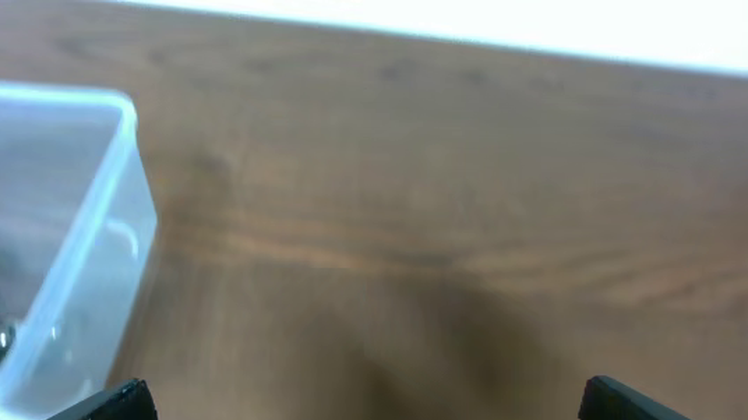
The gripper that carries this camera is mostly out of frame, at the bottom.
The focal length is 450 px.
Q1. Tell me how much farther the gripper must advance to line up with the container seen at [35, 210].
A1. 23.9 centimetres

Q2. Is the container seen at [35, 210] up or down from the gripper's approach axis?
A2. down

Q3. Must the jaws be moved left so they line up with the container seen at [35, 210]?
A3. yes

